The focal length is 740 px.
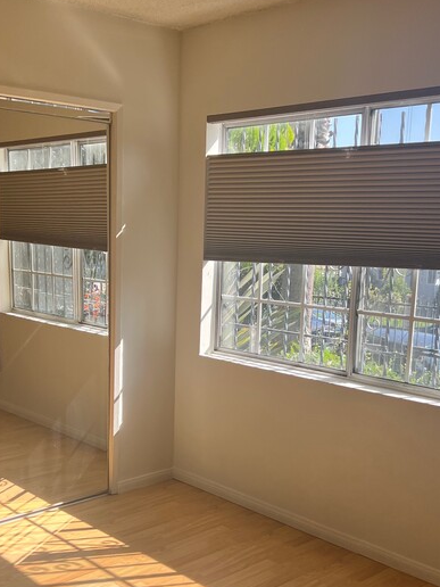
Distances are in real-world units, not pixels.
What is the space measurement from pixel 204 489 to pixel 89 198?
1818 millimetres

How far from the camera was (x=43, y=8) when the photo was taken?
12.1 feet

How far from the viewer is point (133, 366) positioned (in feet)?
13.9

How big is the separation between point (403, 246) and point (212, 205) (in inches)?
48.7

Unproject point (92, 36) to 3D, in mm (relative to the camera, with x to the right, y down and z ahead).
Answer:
(-658, -1314, 3910)

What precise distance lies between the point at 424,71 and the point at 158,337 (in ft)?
6.73

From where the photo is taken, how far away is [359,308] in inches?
141

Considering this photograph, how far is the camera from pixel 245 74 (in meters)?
4.00

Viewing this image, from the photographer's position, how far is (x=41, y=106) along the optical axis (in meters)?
3.71

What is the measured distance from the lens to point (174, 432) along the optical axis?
4.53 metres

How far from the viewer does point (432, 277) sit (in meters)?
3.33

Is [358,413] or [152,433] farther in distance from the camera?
[152,433]

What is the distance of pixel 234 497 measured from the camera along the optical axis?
418 centimetres

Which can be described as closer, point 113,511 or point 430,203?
point 430,203

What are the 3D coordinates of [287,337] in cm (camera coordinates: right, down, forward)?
(36, 24, 398)

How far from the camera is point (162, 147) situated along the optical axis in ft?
14.1

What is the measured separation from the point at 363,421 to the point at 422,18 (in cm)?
180

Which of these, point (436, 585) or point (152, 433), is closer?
point (436, 585)

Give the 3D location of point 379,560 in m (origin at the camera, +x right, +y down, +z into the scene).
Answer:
(0.76, 1.28, 3.49)

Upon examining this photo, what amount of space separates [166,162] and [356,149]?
126cm

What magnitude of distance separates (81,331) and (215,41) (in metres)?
1.73
